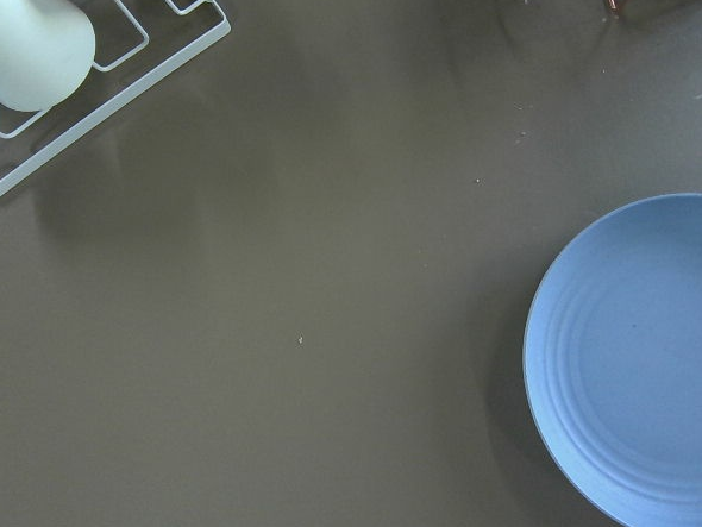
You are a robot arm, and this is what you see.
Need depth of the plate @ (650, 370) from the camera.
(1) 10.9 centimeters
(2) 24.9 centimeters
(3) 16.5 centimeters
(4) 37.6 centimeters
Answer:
(4) 37.6 centimeters
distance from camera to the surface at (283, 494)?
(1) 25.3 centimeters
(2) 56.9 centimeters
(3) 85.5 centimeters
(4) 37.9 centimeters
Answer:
(4) 37.9 centimeters
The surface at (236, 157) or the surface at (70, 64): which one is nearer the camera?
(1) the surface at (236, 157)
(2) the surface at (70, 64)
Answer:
(2) the surface at (70, 64)
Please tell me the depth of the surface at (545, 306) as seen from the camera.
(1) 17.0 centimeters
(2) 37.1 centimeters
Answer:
(2) 37.1 centimeters
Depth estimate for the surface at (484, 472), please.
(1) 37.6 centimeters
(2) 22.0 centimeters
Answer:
(1) 37.6 centimeters
